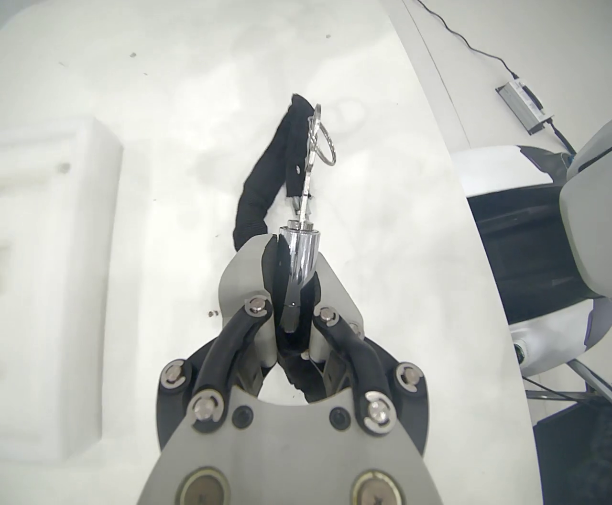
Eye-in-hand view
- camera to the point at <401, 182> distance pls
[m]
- 0.252 metres
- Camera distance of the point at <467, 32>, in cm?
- 113.1 centimetres
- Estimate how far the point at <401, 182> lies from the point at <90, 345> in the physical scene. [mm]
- 345 millimetres
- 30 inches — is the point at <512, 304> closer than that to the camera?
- yes
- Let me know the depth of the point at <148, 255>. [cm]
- 22.2 centimetres
